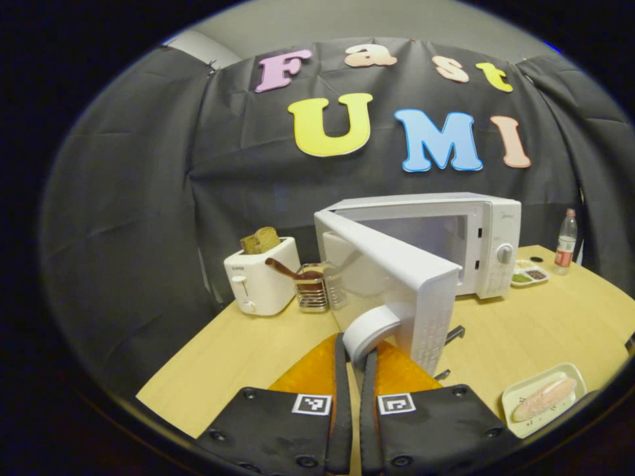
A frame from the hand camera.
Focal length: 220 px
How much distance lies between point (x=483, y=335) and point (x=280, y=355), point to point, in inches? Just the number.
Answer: 15.5
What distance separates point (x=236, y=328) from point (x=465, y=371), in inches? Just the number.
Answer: 19.4
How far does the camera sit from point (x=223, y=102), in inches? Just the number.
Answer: 30.0
